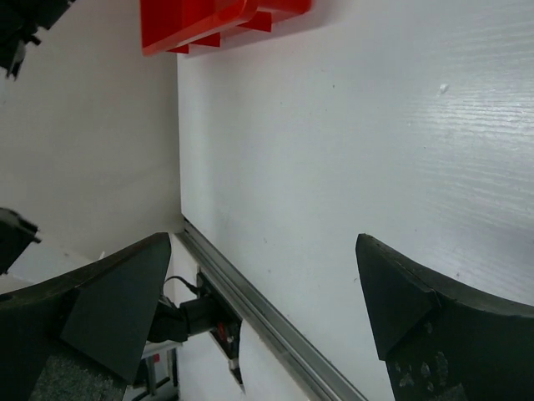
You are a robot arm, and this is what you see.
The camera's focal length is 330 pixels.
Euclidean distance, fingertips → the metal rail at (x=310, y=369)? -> 302 mm, roughly.
